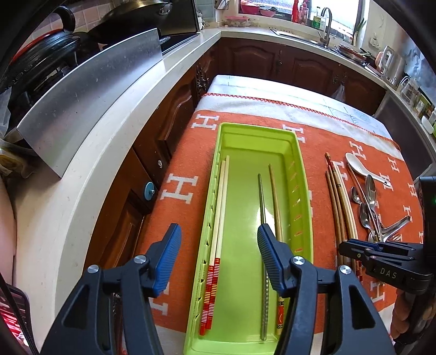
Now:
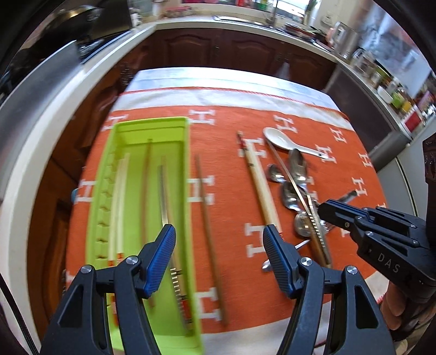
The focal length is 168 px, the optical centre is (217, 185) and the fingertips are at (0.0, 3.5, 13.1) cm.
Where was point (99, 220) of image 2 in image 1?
[209, 222]
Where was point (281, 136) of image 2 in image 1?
[357, 162]
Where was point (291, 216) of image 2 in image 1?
[365, 234]
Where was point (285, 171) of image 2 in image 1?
[362, 194]
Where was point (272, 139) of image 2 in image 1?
[352, 164]
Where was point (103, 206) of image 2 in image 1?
[212, 206]
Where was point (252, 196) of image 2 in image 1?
[340, 214]
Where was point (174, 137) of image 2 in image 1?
[276, 148]
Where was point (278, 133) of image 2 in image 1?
[354, 158]
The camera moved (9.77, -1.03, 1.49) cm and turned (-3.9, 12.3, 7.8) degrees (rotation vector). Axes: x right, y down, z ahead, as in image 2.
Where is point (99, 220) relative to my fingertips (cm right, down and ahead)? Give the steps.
Match in image 1: (209, 222)
Lens distortion: too large to triangulate
Depth ≈ 16.2 cm
Right of the camera ≈ -14.0 cm
Down from the camera ≈ 4.2 cm
From the fingertips = (right, down, depth) - fingertips = (-14.0, 4.2, 16.2) - (0.0, 3.5, 13.1) = (-14.0, 0.7, 3.1) cm
Would the fingertips close on that exact spot? no
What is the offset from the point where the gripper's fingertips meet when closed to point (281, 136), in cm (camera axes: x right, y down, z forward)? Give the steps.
Match in image 1: (357, 162)
Lens distortion: too large to triangulate
Depth ≈ 28.8 cm
Right of the camera ≈ 11.9 cm
Down from the camera ≈ -9.2 cm
From the fingertips = (right, down, depth) - fingertips = (11.9, -9.2, 28.8) - (0.0, 3.5, 13.1) = (11.9, -12.7, 15.7) cm
Would the fingertips close on that exact spot? no
